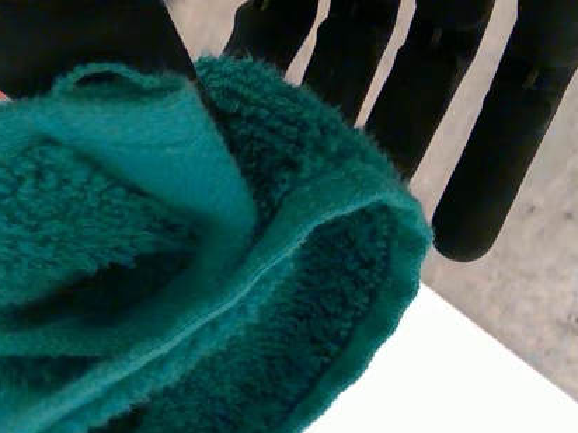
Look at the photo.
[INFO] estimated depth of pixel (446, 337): 22.9 in
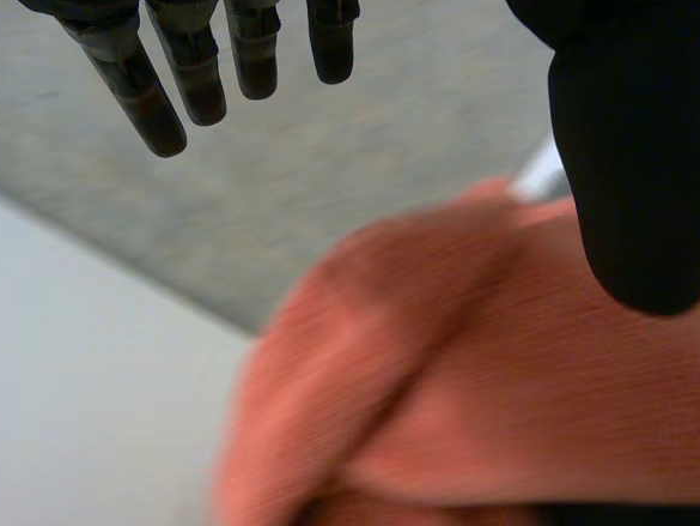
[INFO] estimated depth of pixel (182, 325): 21.2 in
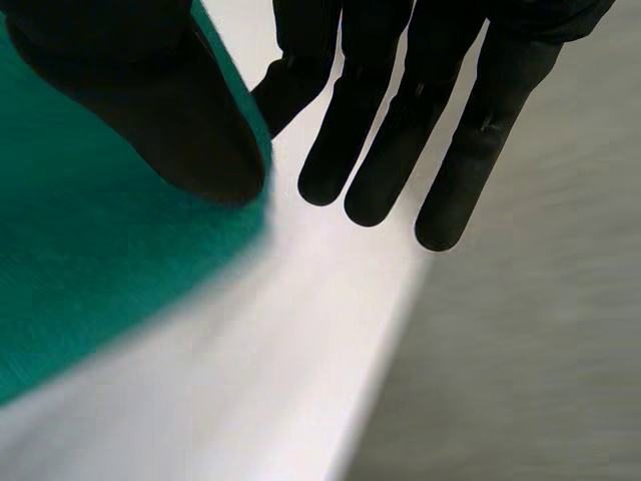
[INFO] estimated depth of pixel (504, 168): 22.1 in
